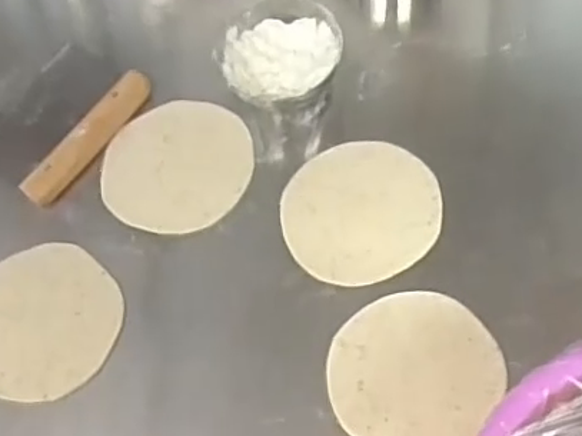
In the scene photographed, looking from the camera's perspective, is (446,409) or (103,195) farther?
(103,195)

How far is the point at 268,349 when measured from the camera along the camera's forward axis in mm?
626

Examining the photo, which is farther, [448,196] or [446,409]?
[448,196]

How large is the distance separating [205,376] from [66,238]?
0.595 ft

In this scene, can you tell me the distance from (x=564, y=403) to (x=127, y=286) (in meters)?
0.36

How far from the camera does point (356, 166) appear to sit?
27.18 inches

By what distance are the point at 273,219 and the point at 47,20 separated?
1.768 ft

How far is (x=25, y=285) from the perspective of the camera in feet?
2.21

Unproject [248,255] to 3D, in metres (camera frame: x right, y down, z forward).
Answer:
(-0.036, 0.031, 0.663)

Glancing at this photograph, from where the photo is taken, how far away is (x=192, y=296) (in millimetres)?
650

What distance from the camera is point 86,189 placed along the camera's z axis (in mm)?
711

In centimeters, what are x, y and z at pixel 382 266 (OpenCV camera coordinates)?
(7.5, 4.0, 64.8)

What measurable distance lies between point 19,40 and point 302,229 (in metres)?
0.60

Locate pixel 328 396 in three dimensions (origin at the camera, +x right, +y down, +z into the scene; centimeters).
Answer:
(2.8, 13.6, 60.3)

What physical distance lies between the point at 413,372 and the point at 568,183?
214mm

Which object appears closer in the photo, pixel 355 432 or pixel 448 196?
pixel 355 432

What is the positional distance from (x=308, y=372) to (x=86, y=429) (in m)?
0.17

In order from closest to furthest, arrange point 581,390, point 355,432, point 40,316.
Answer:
1. point 581,390
2. point 355,432
3. point 40,316

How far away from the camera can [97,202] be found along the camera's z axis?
0.71 metres

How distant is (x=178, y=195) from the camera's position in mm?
696

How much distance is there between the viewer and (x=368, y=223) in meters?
0.67

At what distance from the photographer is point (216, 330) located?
25.12 inches

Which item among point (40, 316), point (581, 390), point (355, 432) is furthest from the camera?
point (40, 316)
